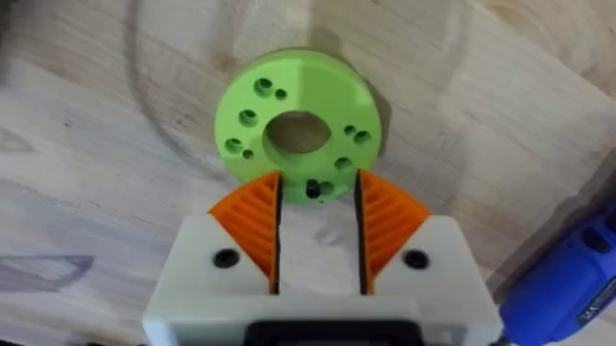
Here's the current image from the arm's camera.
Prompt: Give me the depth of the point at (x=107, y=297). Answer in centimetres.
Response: About 30.2cm.

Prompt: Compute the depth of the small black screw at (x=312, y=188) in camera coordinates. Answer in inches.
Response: The small black screw at (x=312, y=188) sits about 8.0in away.

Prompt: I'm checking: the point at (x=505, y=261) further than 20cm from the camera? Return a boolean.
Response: true

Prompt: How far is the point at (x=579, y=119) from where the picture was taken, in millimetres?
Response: I'd say 201mm.

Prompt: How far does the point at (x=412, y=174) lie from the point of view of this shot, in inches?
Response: 8.8in or so.

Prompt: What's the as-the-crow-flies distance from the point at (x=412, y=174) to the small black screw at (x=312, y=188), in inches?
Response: I'd say 2.7in.

